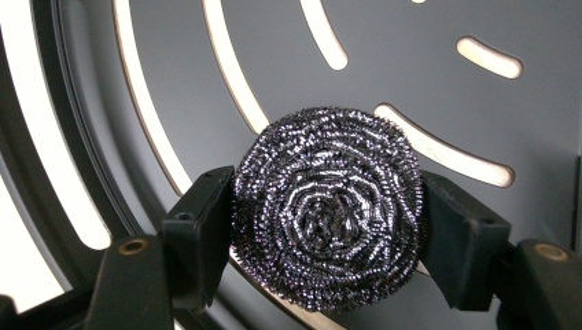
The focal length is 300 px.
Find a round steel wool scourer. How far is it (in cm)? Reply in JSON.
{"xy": [328, 239], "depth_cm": 6.5}
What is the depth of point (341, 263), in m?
0.07
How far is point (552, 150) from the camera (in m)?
0.11
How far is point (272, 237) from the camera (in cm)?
6.8
